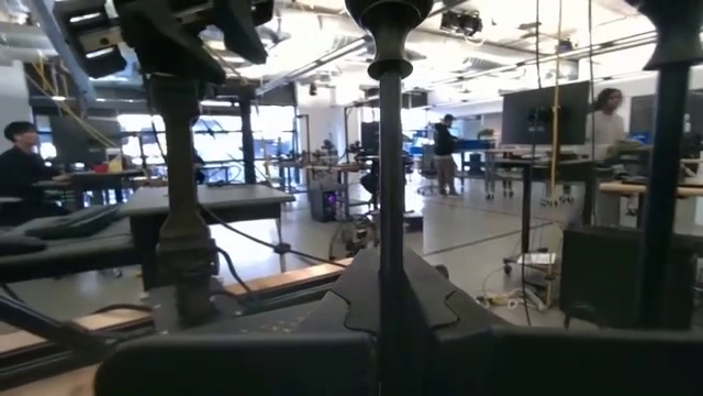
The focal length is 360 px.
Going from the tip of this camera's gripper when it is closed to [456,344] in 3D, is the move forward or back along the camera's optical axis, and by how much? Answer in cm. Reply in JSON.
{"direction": "back", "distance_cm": 5.4}

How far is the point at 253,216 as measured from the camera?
103.2 centimetres

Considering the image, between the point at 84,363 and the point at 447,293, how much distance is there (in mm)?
598

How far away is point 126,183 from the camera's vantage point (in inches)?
138.98

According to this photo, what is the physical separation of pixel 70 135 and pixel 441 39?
491.2 cm

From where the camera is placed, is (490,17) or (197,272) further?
(490,17)

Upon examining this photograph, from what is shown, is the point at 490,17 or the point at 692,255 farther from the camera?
the point at 490,17

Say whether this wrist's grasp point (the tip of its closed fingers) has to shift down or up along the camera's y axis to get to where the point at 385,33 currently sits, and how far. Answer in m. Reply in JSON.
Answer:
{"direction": "up", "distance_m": 0.066}

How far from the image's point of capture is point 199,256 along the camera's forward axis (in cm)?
54.1

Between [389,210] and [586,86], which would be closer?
[389,210]

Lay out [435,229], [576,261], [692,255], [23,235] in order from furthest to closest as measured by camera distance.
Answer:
[435,229] > [576,261] > [692,255] > [23,235]

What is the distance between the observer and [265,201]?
1037 mm

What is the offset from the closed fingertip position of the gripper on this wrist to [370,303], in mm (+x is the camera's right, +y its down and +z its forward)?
(-6, 1, -40)

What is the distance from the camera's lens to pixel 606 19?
4.879 meters

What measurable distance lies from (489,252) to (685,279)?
1.848 meters

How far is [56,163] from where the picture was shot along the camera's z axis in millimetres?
3441

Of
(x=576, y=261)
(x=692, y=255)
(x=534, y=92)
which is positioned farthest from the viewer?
(x=534, y=92)

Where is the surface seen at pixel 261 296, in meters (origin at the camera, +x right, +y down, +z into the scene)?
(-0.163, 0.181, 0.671)

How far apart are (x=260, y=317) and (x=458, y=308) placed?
57.9 cm

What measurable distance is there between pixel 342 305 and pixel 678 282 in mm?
2542

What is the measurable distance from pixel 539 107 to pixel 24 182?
14.700 feet

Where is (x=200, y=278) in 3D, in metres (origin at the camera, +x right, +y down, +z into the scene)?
(-0.233, 0.123, 0.558)

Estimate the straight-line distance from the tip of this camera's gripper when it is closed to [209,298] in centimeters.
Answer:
54.1

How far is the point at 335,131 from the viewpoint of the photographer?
215.83 inches

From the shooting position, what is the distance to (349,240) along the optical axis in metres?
3.010

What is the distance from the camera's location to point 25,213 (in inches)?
129.09

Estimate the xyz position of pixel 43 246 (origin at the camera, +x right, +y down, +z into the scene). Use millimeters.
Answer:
(-734, 111, 847)
